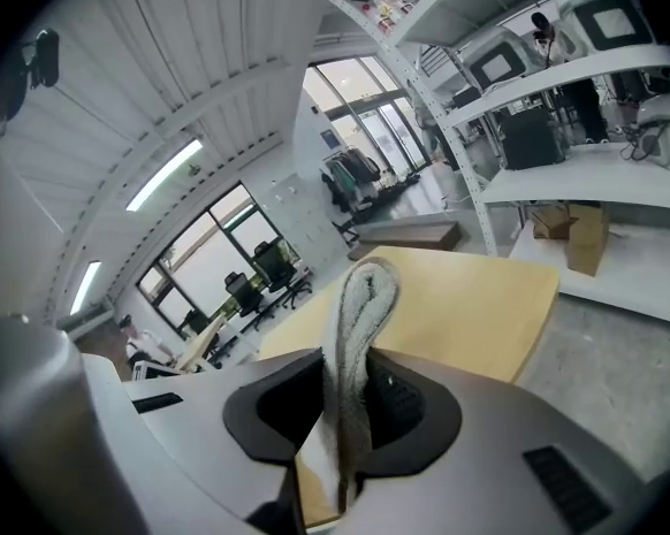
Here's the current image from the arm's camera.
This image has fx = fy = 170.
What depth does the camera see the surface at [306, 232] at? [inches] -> ~126.4 inches
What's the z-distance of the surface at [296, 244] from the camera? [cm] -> ~320.7 centimetres
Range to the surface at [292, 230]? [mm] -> ~3133 millimetres
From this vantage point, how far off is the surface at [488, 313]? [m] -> ~0.194 metres
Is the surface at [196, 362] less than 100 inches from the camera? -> yes
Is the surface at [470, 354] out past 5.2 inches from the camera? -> yes
